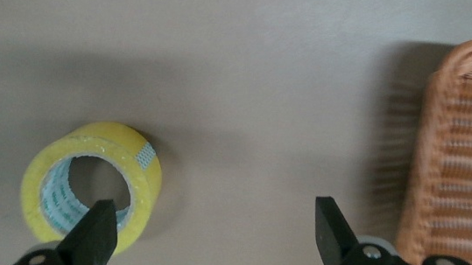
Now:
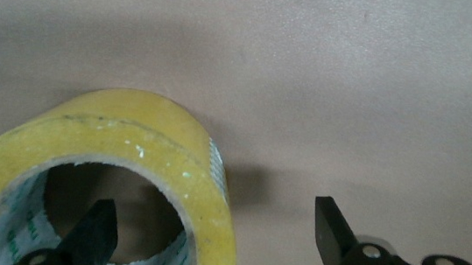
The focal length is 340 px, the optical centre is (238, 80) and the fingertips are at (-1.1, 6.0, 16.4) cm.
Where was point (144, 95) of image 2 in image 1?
[110, 124]
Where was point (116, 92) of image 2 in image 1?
[97, 123]
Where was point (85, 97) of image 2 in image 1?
[82, 126]
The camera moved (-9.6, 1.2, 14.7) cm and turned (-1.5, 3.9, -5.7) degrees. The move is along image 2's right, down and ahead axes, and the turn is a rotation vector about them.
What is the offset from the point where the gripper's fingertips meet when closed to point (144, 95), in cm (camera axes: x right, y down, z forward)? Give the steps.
In image 1: (110, 124)
Lens distortion: small
Without the rotation = (110, 124) rotated by (1.5, -3.9, 5.7) degrees = (80, 102)
Shift in x = 80 - 144 = -64 px
Pixels from centre = 80 - 238 = -158 px
Depth = (focal length * move right - pixels from centre * move ahead) / shift = (340 * (-9.6) - (-158) * 14.7) / (-64) = (-3264 - (-2322.6)) / (-64) = -941.4 / (-64) = 14.7 cm
Right of the camera = (x - centre x) * depth / focal length = (144 - 238) * 14.7 / 340 = -4.1 cm
Down from the camera = (y - centre y) * depth / focal length = (95 - 80) * 14.7 / 340 = 0.6 cm
Offset = (right, down, depth) - fingertips = (-4.1, 0.6, 14.7) - (-1.1, 6.0, 16.4) = (-3.0, -5.4, -1.7) cm
If I closed now, would that point be between the fingertips? no
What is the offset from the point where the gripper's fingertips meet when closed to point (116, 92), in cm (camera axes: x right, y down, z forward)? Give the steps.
In image 1: (97, 123)
Lens distortion: small
Without the rotation = (97, 123) rotated by (1.5, -3.9, 5.7) degrees = (66, 99)
Shift in x = 66 - 116 = -50 px
Pixels from centre = 66 - 238 = -172 px
Depth = (focal length * move right - pixels from centre * move ahead) / shift = (340 * (-9.6) - (-172) * 14.7) / (-50) = (-3264 - (-2528.4)) / (-50) = -735.6 / (-50) = 14.7 cm
Right of the camera = (x - centre x) * depth / focal length = (116 - 238) * 14.7 / 340 = -5.3 cm
Down from the camera = (y - centre y) * depth / focal length = (92 - 80) * 14.7 / 340 = 0.5 cm
Offset = (right, down, depth) - fingertips = (-5.3, 0.5, 14.7) - (-1.1, 6.0, 16.4) = (-4.2, -5.5, -1.7) cm
If I closed now, would that point be between the fingertips? no
